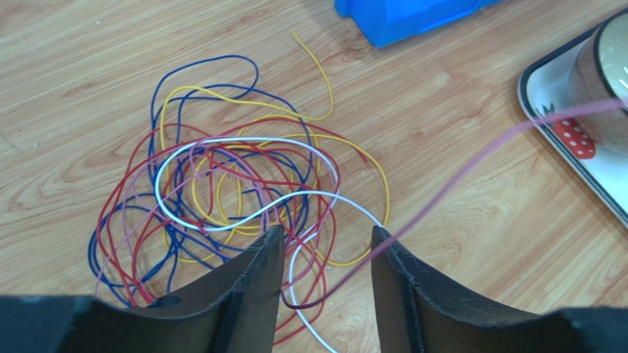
To head to the blue plastic bin at (393, 15), should the bowl at (622, 69) move down or up in the image? up
To bring the blue plastic bin at (393, 15) to the bowl at (622, 69), should the robot move it toward the left or the right side of the image? right
do the fingertips overshoot the bowl at (622, 69) when the gripper goes 10 cm forward? True or false? False
